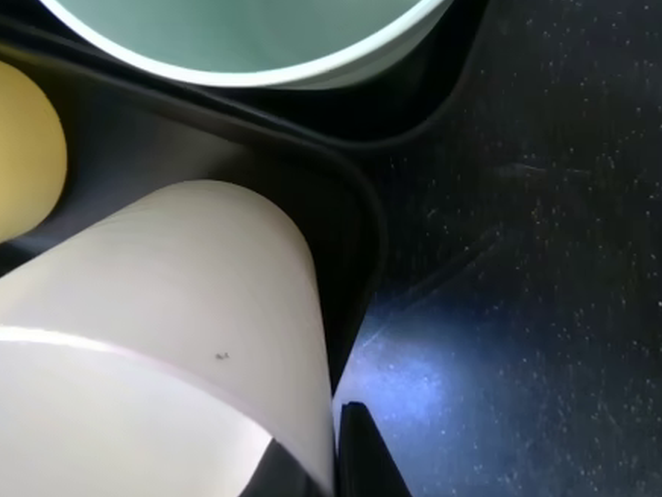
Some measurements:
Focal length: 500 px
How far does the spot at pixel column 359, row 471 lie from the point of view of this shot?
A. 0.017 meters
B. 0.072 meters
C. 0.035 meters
B.

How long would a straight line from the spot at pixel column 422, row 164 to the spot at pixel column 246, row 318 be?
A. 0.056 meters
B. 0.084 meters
B.

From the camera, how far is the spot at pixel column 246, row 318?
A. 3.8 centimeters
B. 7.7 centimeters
B.

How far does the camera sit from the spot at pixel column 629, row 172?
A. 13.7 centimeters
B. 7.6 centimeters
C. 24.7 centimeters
A.

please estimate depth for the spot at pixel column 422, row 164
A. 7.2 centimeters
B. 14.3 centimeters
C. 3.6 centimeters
B.

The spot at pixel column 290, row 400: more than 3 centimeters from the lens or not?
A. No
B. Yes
B.

